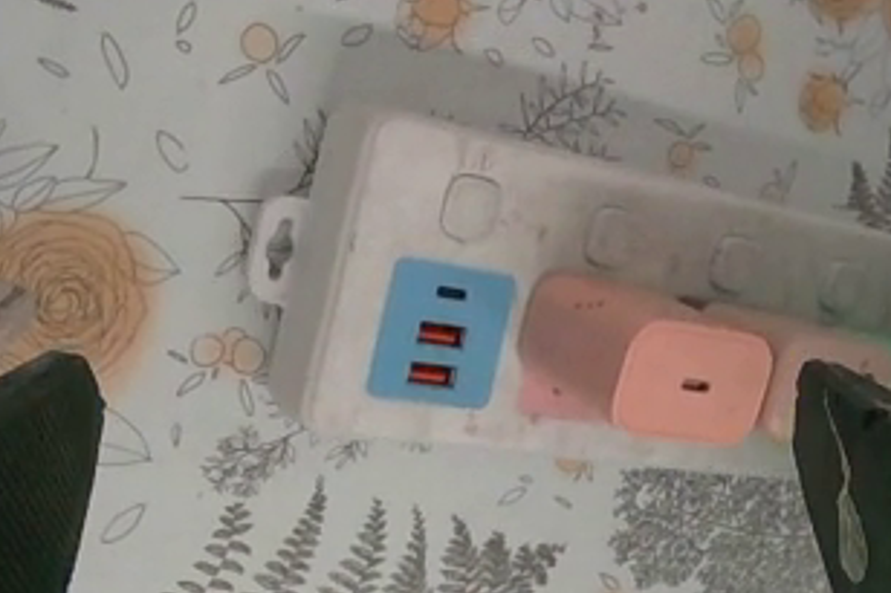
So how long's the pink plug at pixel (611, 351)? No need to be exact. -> about 6 centimetres
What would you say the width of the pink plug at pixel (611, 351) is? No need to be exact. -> about 3 centimetres
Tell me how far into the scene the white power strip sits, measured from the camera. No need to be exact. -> about 26 centimetres
